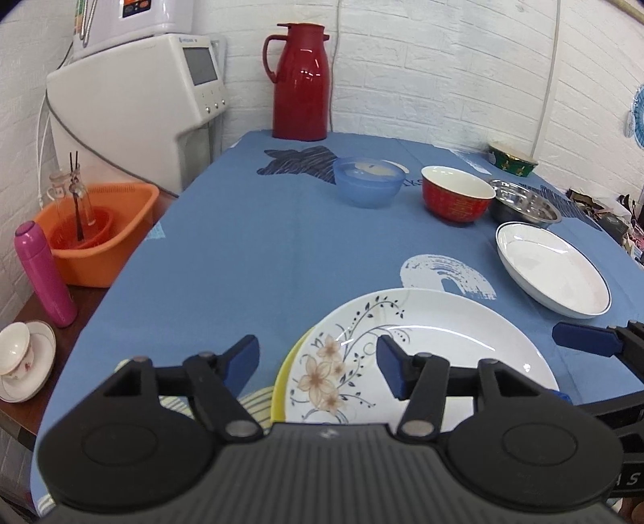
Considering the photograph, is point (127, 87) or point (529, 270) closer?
point (529, 270)

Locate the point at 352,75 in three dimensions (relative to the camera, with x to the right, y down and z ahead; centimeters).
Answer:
(5.2, -50.1, 66.5)

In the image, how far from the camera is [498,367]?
8.7cm

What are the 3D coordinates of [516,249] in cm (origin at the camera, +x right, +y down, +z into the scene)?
(23.5, -2.4, 33.2)

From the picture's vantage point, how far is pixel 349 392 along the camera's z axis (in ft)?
0.58

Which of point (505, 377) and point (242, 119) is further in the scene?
point (242, 119)

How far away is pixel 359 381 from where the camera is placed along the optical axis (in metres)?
0.18

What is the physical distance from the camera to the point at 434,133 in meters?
0.76

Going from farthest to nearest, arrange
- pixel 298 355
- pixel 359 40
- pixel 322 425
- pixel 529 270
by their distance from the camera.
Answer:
1. pixel 359 40
2. pixel 529 270
3. pixel 298 355
4. pixel 322 425

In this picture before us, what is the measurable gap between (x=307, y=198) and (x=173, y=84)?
1.281 feet

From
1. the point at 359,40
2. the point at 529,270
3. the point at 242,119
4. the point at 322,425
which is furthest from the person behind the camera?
the point at 242,119

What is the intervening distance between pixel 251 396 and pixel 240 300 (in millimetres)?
89

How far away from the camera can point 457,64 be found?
2.074ft

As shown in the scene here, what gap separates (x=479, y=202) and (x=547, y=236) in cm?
12.4

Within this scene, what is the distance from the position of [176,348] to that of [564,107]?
1.17 meters

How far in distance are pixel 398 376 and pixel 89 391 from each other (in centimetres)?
21.2

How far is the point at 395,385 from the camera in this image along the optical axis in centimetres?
10.8

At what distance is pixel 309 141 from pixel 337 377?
1.982 ft

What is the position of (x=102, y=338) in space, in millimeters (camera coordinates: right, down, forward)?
(-188, 57, 188)

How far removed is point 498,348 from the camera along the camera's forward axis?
0.20 metres

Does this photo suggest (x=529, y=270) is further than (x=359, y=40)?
No

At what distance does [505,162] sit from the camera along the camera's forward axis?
0.67 meters

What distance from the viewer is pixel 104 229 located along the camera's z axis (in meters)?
0.50
